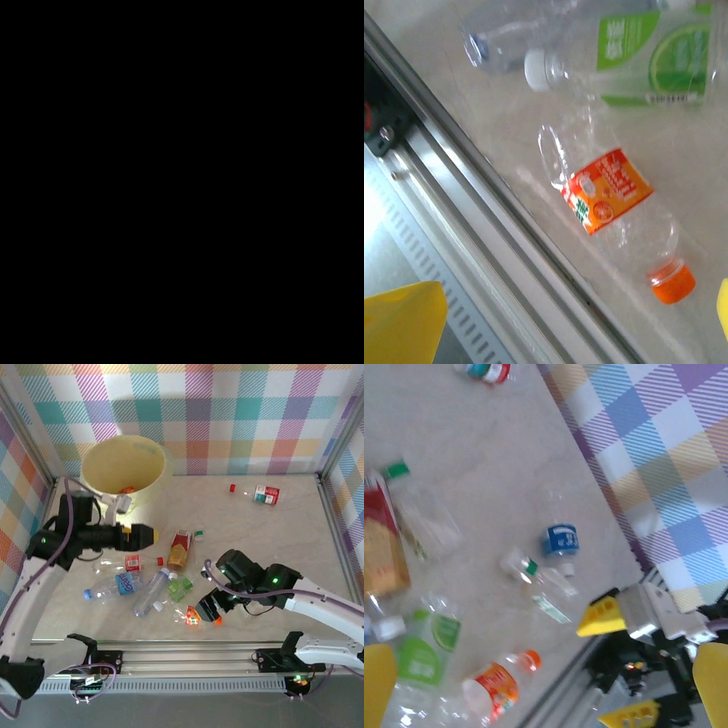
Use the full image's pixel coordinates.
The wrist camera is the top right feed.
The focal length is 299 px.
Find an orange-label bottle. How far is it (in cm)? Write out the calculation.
Pixel: (613, 215)
Endpoints: (574, 211), (635, 169)
Apparent span = √((635 - 574)² + (211 - 169)²) = 74 px
Actual span ≈ 5.3 cm
Depth = focal length × actual span / apparent span = 299 × 5.3 / 74 = 21.4 cm
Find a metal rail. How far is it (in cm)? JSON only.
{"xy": [450, 190], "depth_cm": 31.2}
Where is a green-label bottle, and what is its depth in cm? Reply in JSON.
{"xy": [655, 54], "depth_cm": 19.1}
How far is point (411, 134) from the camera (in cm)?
33.6
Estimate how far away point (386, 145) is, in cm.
33.4
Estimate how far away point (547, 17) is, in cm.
27.1
